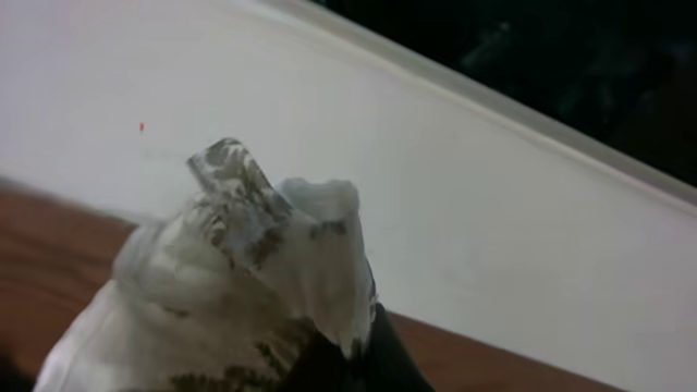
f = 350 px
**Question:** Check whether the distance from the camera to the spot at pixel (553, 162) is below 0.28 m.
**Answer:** no

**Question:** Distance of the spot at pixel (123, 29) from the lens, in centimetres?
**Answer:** about 39.1 cm

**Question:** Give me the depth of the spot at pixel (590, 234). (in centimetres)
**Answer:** about 50.3 cm

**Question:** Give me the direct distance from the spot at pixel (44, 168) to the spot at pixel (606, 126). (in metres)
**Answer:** about 0.778 m

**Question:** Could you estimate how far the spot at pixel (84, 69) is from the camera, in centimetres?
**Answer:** about 41.5 cm

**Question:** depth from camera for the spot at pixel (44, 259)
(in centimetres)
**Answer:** about 43.5 cm

